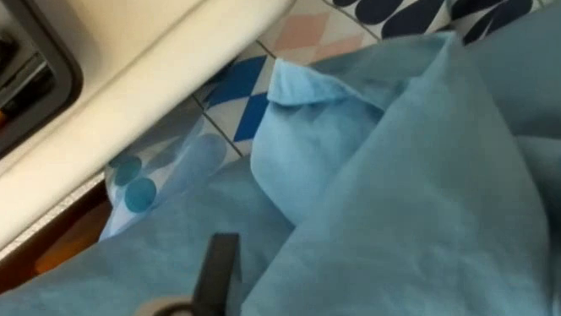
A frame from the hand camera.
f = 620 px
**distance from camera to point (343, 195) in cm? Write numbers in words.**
seventeen centimetres

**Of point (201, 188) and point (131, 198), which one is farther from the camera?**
point (131, 198)

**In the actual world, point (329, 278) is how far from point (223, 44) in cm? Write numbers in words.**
eleven centimetres

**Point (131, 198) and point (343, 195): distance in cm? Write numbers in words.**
thirteen centimetres

